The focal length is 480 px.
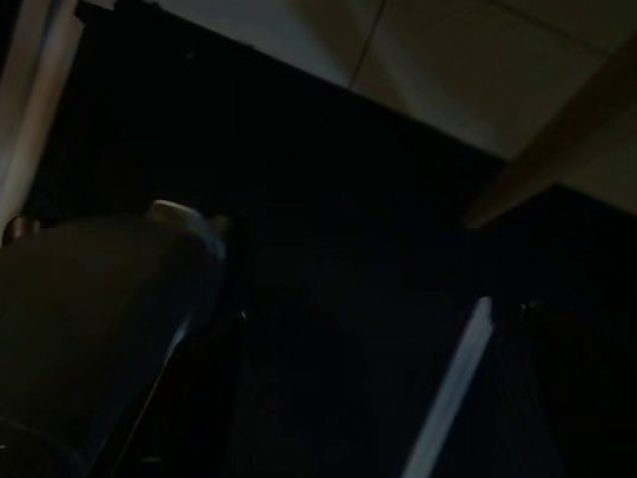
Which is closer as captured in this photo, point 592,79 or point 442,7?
point 592,79

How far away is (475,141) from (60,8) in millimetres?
507

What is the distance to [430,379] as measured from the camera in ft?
1.887

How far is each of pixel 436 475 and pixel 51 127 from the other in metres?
0.624

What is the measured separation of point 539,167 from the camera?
296 mm

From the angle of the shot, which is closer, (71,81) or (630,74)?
(630,74)

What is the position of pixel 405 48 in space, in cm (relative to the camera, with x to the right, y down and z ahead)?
(10.3, -22.5, 56.0)

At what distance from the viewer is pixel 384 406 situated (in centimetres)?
57.9

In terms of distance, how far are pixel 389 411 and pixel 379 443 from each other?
1.64 inches

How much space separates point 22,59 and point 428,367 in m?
0.598

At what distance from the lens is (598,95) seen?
8.42 inches

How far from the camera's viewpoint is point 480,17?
21.47 inches

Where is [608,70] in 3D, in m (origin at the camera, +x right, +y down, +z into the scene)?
(0.128, -0.075, 0.205)

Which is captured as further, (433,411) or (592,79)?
(433,411)

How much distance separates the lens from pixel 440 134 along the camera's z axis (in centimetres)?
56.4

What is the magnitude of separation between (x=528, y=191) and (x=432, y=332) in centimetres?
27.4

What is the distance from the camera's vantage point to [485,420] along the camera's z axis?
57.4 centimetres

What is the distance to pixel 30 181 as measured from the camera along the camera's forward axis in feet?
1.895

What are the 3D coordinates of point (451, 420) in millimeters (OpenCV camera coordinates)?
(163, 224, 576)

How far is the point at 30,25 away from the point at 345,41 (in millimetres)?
364

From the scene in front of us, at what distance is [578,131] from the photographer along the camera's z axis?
239mm
